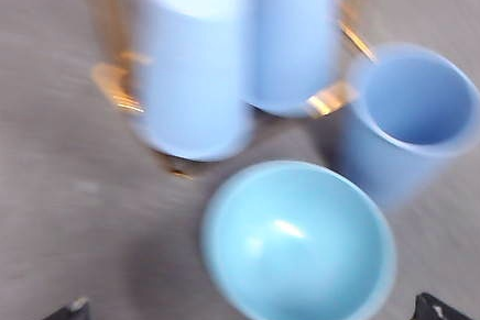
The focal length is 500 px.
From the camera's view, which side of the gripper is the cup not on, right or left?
Left.
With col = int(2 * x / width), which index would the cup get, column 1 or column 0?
Column 1.
